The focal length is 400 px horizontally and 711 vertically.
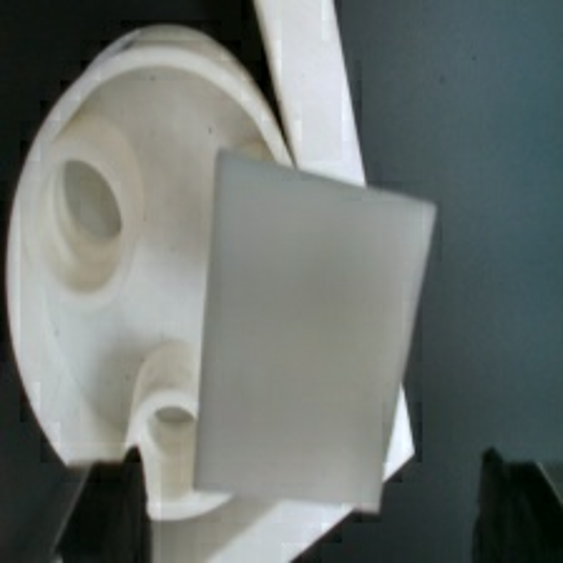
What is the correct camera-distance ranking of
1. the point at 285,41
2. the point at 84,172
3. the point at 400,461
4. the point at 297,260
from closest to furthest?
1. the point at 297,260
2. the point at 285,41
3. the point at 84,172
4. the point at 400,461

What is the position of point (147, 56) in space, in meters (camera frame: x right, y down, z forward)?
(-0.043, -0.038, 0.123)

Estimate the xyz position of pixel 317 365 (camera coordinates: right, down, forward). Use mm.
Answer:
(6, 10, 79)

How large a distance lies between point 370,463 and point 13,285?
122 millimetres

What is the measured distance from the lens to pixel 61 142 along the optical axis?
13.1cm

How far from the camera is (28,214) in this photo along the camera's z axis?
0.440ft

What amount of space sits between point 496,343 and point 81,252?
0.193 metres

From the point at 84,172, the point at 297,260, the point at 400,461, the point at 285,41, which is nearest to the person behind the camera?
the point at 297,260

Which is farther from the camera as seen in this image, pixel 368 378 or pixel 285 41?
pixel 285 41

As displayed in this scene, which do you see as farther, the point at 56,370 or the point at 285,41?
the point at 56,370

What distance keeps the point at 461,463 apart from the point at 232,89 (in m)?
0.173

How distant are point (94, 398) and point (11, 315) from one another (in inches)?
1.52

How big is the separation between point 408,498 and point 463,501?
0.116 ft

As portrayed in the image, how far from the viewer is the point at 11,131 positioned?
0.465 ft

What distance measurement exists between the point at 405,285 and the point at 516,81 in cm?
12.9

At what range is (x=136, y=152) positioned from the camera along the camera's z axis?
0.146 metres

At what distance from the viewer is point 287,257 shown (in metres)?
0.074

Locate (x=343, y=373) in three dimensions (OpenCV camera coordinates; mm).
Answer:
(12, 11, 80)

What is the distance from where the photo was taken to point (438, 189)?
0.577 feet

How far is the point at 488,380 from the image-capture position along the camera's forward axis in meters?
0.209

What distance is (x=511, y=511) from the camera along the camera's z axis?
75 mm

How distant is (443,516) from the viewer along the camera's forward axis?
22.9 cm

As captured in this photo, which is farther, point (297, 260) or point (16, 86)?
point (16, 86)
